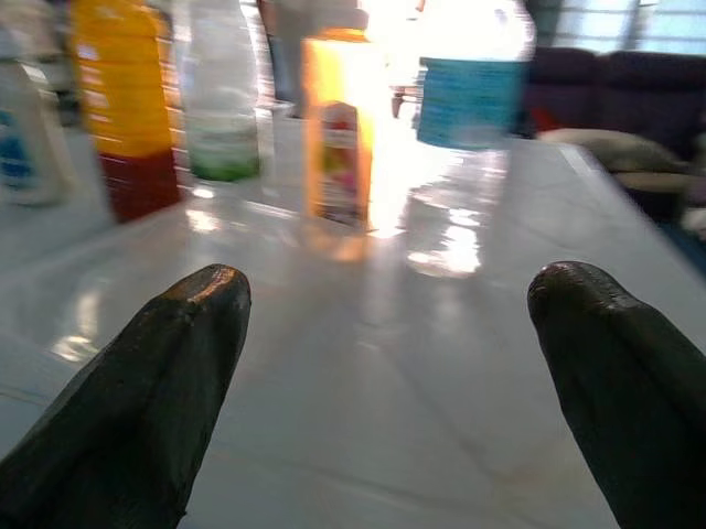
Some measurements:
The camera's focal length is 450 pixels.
Find a small orange bottle and give the pixel. Answer in JSON.
Answer: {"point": [340, 128]}
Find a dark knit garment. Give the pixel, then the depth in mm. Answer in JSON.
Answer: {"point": null, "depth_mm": null}
Say how far point (515,51) is from the green-labelled bottle at (220,106). [mm] Answer in JSON.
Answer: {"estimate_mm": 198}
